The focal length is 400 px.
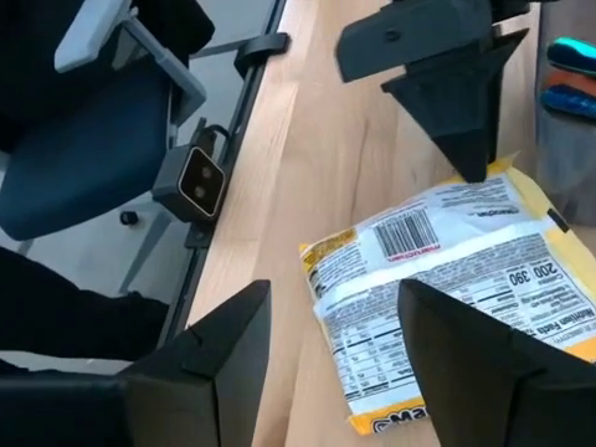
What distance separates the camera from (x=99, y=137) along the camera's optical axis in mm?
1022

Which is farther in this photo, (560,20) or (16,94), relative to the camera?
(16,94)

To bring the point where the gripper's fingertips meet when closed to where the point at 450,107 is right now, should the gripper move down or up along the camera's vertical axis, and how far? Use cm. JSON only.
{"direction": "up", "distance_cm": 8.0}

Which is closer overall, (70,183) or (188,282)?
(188,282)

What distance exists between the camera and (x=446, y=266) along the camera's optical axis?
201 mm

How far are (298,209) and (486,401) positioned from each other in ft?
0.79

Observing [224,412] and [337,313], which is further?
[337,313]

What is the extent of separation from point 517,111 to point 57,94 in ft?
3.90

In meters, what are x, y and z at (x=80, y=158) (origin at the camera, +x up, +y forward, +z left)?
(0.165, 1.007, 0.551)

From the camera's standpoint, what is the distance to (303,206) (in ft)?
0.98

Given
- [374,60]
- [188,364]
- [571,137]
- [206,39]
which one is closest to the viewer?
[188,364]

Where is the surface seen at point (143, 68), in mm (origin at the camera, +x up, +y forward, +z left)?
(430, 1111, 431)

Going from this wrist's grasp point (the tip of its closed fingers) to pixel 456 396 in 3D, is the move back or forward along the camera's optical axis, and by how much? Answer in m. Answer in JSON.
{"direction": "back", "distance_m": 0.033}

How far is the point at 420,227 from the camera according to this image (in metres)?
0.22

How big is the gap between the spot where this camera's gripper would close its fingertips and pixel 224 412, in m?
0.05

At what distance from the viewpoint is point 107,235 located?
5.250ft

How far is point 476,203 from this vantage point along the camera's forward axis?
22.0 cm

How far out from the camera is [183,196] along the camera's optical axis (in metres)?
0.29

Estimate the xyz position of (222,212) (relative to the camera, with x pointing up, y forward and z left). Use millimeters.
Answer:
(9, 326, 61)

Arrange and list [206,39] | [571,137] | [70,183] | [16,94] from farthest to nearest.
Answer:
[206,39], [16,94], [70,183], [571,137]

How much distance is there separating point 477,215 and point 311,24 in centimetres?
29.6

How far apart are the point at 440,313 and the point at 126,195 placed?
100.4 cm

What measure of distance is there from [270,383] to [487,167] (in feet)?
0.59

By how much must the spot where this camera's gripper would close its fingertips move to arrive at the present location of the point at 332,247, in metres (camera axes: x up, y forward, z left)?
(0.005, 0.127, -0.010)

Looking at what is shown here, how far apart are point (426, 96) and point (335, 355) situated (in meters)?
0.14

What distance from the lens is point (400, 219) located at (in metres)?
0.22

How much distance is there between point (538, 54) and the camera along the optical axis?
29.0 centimetres
